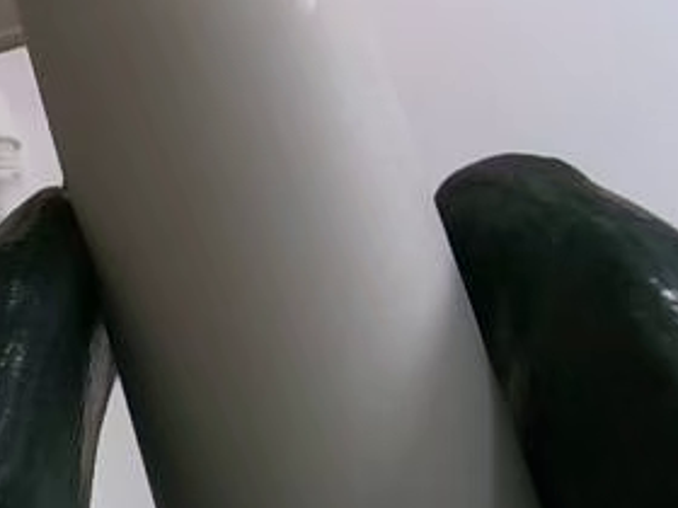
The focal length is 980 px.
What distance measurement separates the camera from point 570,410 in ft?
0.23

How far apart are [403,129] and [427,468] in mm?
28

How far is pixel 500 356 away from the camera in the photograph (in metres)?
0.08

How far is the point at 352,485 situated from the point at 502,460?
11 millimetres

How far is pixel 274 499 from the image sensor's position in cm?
7.4

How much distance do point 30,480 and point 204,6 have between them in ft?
0.12

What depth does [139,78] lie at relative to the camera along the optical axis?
2.98 inches

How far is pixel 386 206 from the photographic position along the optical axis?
0.08 metres

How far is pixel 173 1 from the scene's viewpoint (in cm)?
7.5

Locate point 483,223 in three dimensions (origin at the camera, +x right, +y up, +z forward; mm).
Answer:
(11, 3, 79)

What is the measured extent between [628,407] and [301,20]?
0.121 ft

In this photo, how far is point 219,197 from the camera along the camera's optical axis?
0.246 ft

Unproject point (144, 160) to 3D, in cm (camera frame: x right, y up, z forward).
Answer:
(-1.5, 0.7, 7.6)

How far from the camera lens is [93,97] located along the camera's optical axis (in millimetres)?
78

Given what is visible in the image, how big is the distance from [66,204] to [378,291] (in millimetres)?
29

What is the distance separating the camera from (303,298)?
74 mm

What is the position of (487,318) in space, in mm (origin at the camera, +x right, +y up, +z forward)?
(11, -5, 79)

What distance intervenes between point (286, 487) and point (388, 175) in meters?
0.03
